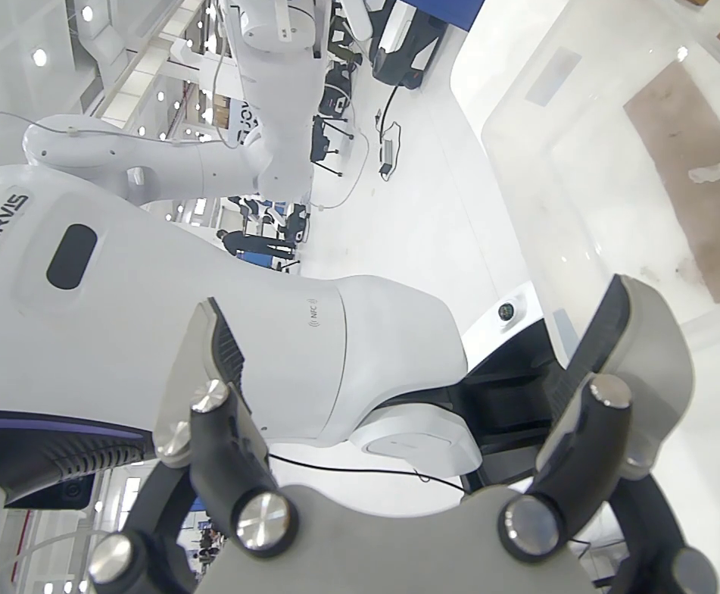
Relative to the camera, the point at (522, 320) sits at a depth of 88.0 cm.
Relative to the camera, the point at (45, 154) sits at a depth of 39.9 cm.
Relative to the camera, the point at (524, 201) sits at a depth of 37.6 cm.
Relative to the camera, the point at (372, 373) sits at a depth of 44.6 cm.
